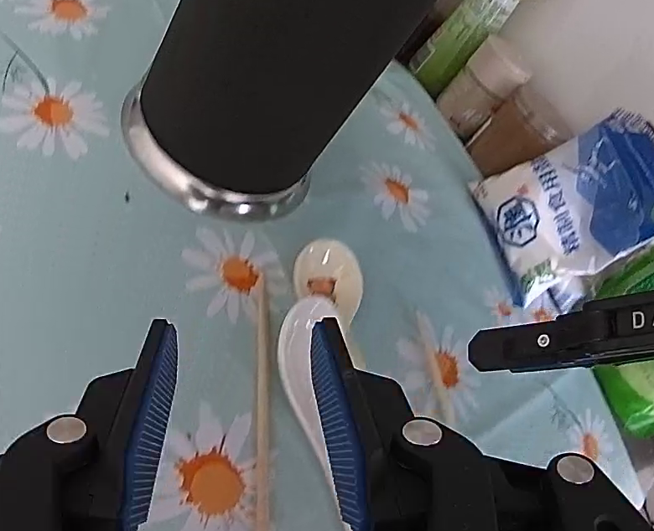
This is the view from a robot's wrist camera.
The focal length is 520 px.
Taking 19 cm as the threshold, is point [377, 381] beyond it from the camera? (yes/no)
No.
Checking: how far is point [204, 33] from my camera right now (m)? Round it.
0.21 m.
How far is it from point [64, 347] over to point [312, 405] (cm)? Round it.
11 cm.
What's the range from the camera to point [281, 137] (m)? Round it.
0.24 m.
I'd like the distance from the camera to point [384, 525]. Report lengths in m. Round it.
0.07 m.
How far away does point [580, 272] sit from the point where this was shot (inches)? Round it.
15 in.
